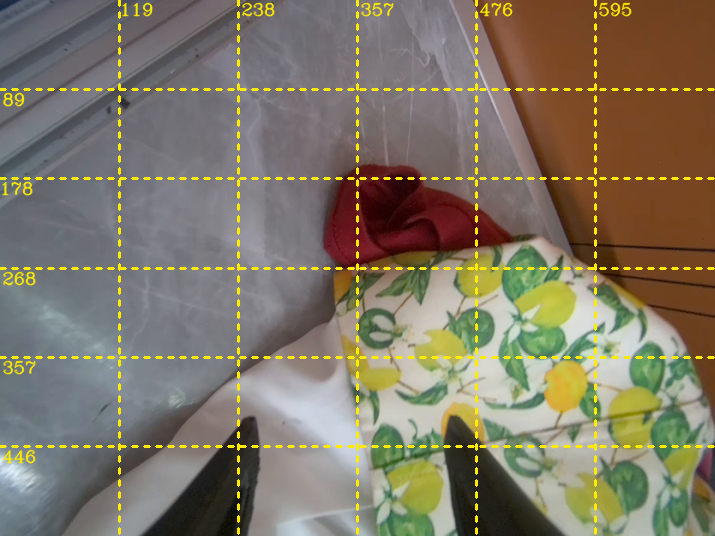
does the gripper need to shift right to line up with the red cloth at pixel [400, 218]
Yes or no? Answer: yes
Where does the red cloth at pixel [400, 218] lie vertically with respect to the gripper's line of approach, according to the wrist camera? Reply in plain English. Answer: You need 1.4 inches up.
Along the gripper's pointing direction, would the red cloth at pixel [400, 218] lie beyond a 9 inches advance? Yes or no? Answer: no
